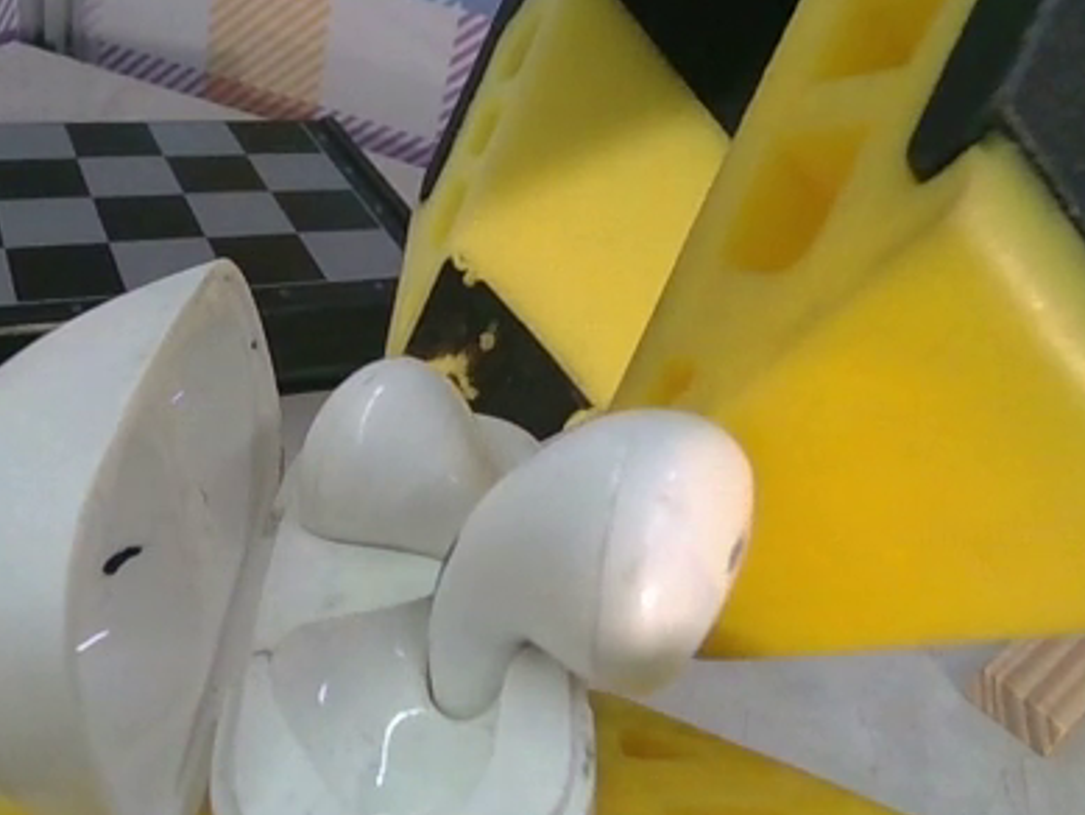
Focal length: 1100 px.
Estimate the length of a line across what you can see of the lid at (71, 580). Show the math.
True span ≈ 3.2 cm
Edge pixels: (10, 798), (157, 282)
Span in the image = sqrt((157 - 10)^2 + (798 - 282)^2) = 537 px
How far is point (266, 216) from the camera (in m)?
0.478
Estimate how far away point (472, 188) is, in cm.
13.5
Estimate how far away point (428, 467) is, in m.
0.072
